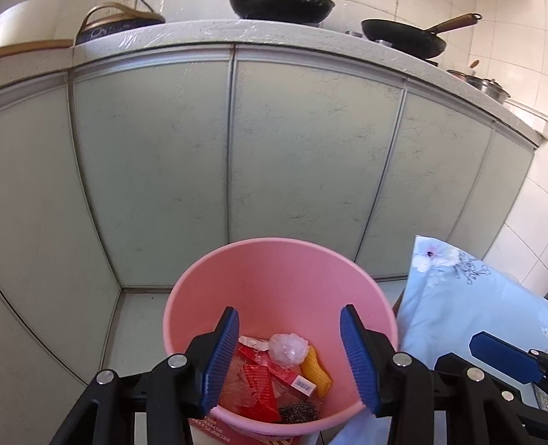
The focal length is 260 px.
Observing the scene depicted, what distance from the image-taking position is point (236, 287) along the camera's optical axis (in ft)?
1.072

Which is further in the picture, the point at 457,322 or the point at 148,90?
the point at 148,90

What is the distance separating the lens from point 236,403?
0.910 ft

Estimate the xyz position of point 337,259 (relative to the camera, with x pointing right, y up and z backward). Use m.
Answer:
(0.075, -0.044, -0.296)

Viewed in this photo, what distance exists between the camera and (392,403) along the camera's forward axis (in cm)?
5.5

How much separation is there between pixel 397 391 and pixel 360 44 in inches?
22.92

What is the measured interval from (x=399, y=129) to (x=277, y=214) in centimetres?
38.6

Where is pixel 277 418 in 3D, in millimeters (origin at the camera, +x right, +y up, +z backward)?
(1, -256, -266)

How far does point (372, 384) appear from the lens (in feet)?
0.213

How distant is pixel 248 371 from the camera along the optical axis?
323 mm

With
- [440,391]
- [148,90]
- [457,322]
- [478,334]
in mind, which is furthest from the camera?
[148,90]

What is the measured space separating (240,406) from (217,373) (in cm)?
27.3

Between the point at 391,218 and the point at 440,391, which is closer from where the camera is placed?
the point at 440,391

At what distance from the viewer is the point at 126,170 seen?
52.9 cm

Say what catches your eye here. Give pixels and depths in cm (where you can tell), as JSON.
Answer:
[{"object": "yellow scrap", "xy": [315, 370], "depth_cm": 33.8}, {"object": "cabinet doors", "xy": [235, 152], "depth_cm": 55.6}, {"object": "pink bucket", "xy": [280, 282], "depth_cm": 34.1}, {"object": "crumpled clear plastic ball", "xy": [288, 349]}]

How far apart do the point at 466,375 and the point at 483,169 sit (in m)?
0.912

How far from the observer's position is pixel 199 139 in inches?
20.66

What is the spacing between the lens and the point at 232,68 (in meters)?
0.449
